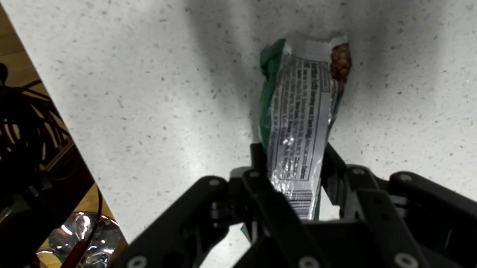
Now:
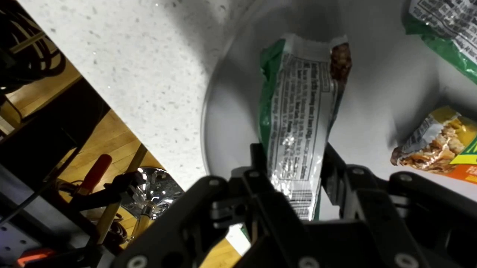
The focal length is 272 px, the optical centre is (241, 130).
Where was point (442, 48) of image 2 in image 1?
out of view
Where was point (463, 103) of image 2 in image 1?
out of view
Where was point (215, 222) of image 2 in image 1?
on the gripper
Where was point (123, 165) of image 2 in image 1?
hidden
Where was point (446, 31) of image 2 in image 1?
out of view
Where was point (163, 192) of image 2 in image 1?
[102, 241]
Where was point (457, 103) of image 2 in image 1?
out of view
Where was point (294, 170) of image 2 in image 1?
moved
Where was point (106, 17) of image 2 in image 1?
hidden
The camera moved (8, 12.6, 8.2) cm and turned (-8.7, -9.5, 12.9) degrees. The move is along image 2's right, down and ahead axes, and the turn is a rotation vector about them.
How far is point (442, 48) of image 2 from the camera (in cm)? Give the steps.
Match in image 1: out of view, so can't triangulate
Depth: about 14.5 cm
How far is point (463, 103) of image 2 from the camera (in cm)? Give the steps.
Match in image 1: out of view, so can't triangulate
Depth: about 18.1 cm
